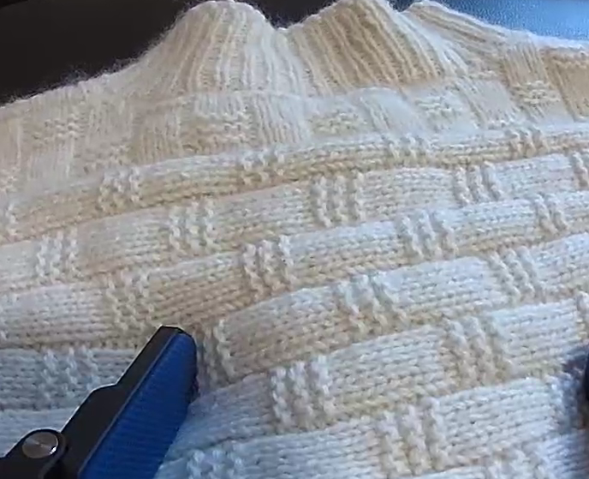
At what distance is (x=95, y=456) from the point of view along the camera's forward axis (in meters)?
0.08

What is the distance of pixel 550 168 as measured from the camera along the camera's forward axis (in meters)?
0.14

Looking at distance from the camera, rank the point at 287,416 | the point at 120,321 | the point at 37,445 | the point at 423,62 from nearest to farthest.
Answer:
the point at 37,445 → the point at 287,416 → the point at 120,321 → the point at 423,62

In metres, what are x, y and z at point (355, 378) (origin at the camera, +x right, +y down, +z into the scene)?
(0.011, 0.028, 0.101)

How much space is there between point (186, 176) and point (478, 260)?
0.08 metres

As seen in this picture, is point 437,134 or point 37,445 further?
point 437,134

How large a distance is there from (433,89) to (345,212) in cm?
7.8

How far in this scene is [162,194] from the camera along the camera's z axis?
0.14 meters

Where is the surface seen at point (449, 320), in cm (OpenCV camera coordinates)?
(3.2, 1.8, 10.7)

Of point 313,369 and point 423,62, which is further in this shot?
point 423,62

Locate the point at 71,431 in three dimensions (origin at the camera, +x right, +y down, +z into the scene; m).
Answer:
(-0.040, 0.033, 0.082)

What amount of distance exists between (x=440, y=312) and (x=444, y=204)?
34 millimetres

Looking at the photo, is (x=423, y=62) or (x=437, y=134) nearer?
(x=437, y=134)

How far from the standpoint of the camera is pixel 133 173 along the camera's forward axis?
0.15 meters

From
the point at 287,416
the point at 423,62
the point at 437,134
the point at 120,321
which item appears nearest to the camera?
the point at 287,416

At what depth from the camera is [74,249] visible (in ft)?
0.44

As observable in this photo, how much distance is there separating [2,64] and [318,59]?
0.586 ft

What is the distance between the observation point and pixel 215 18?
18.4 cm

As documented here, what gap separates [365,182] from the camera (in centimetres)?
13.7

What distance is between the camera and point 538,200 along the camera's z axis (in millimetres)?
131

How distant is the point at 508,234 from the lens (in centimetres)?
12.4

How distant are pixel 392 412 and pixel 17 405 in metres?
0.09

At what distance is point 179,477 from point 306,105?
12.1 cm
